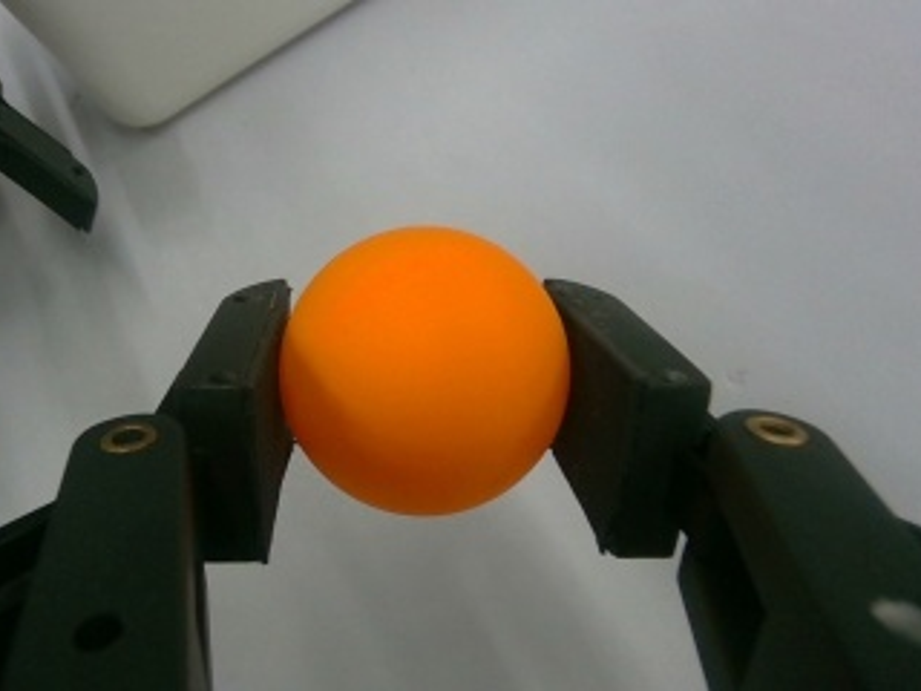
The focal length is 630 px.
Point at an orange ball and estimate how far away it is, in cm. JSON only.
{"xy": [424, 367], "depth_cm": 7.8}
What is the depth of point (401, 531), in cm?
16.5
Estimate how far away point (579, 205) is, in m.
0.191
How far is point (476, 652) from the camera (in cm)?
14.9
